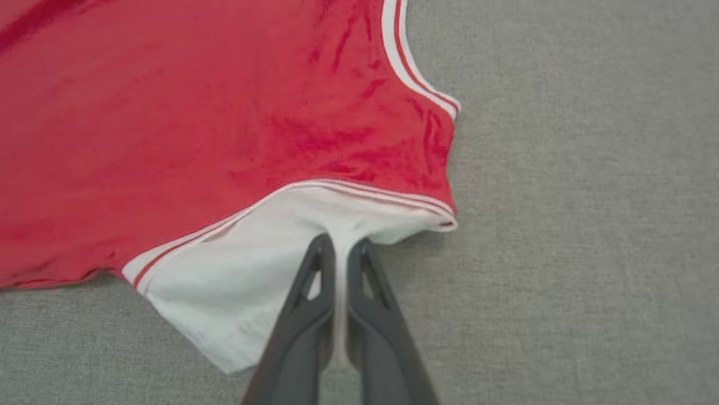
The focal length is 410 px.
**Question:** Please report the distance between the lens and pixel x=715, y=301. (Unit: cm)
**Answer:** About 19.1 cm

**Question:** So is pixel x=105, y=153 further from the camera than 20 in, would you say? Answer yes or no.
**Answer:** No

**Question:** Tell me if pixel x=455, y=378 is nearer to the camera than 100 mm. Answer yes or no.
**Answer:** No

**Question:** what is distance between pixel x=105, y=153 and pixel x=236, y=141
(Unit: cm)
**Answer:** About 8.4 cm

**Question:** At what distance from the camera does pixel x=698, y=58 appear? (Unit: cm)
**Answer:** About 26.6 cm

